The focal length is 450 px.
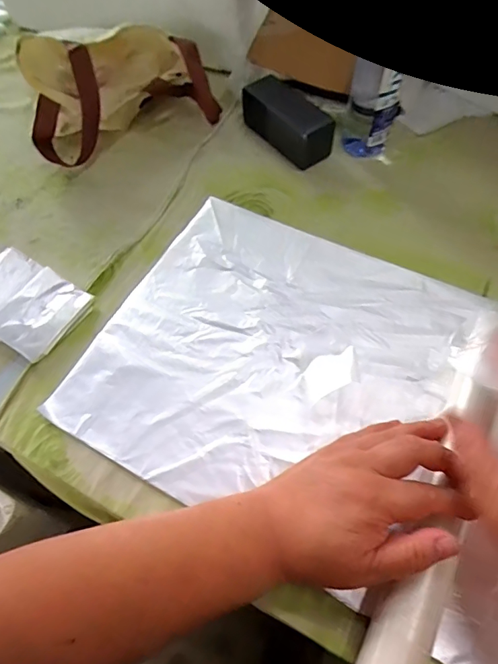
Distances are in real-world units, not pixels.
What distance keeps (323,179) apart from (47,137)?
34.5 cm

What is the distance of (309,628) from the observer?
12.67 inches

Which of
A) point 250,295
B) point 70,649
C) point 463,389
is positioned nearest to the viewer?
point 70,649

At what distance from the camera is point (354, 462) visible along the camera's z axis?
0.319m

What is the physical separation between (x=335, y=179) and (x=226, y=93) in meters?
0.227

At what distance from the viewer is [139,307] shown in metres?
0.467

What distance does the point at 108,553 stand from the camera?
286mm

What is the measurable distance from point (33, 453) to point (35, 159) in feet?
1.419

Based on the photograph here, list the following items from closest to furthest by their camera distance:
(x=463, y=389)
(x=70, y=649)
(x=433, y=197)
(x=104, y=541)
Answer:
1. (x=70, y=649)
2. (x=104, y=541)
3. (x=463, y=389)
4. (x=433, y=197)

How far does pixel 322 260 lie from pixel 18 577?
381 millimetres

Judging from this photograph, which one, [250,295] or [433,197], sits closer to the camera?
[250,295]

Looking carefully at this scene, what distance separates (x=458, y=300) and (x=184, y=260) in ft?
0.950

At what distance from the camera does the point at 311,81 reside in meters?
0.619

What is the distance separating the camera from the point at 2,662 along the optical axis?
233 mm

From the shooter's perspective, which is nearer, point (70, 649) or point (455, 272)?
point (70, 649)

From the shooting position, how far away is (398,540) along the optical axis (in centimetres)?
28.9

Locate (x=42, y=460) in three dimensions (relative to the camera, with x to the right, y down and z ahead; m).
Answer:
(-0.181, 0.113, 0.393)

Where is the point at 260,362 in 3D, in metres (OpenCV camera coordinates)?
(0.011, 0.029, 0.429)

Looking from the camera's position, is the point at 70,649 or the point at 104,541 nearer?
the point at 70,649

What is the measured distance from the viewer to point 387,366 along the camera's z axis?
0.421 m

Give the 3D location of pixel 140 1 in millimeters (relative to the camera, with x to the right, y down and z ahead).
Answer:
(-153, -467, 633)

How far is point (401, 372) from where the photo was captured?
417 millimetres

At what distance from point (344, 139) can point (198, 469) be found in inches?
17.76
